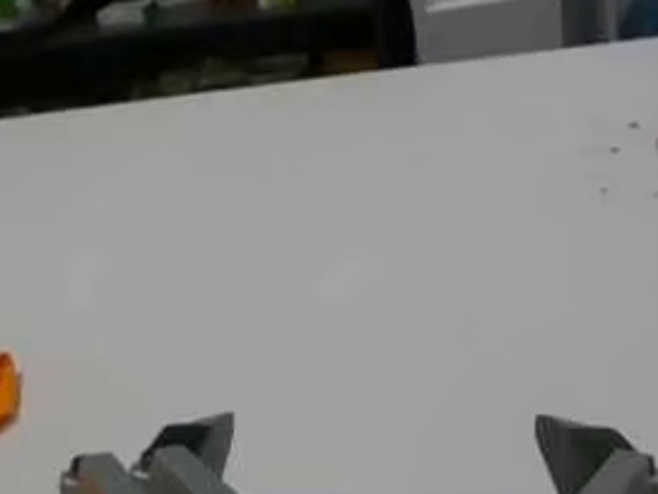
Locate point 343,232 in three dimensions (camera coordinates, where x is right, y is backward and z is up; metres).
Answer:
(0.009, -0.501, 0.009)

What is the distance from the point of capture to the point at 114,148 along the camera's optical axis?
2.181 ft

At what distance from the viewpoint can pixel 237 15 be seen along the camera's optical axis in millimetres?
1782

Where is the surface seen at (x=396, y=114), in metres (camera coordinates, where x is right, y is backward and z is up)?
(0.051, -0.603, 0.100)

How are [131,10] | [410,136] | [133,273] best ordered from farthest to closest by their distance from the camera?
[131,10], [410,136], [133,273]

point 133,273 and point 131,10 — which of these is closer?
point 133,273

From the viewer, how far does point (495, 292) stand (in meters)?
0.43

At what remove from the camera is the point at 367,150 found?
57.2 cm

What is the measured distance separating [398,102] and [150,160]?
0.658ft

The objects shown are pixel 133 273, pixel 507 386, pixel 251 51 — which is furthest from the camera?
pixel 251 51

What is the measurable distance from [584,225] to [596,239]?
1.5 cm

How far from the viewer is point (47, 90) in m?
2.26

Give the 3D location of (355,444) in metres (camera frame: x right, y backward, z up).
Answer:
(0.012, -0.368, -0.091)

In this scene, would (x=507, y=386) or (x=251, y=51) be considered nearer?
(x=507, y=386)

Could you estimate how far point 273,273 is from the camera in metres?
0.48

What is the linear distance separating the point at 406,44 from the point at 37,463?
1.60m

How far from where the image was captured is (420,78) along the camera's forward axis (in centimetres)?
64.2

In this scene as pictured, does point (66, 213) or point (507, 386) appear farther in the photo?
point (66, 213)

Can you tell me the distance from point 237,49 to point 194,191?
158.7 centimetres

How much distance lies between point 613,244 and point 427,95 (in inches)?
9.05

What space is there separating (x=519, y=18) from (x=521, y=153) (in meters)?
1.14

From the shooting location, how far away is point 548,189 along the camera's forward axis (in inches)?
19.21

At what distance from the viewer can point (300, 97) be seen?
2.173 feet
